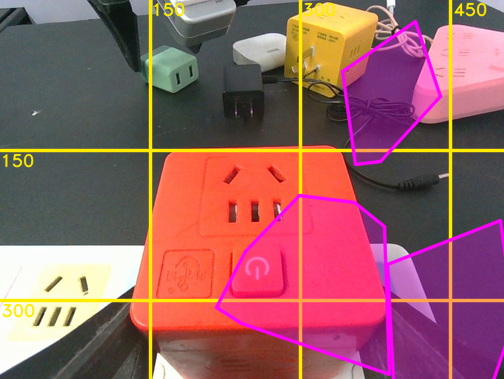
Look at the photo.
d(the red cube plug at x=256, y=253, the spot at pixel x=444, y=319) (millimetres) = 131
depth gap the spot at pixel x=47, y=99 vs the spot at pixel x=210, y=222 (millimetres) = 217
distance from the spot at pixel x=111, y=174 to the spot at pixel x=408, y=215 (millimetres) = 208
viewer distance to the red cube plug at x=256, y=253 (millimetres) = 76
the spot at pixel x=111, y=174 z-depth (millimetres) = 227
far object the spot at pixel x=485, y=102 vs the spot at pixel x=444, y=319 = spot at pixel x=485, y=102
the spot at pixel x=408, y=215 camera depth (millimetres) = 196
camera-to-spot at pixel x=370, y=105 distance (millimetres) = 252
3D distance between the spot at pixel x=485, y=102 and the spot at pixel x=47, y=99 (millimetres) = 394
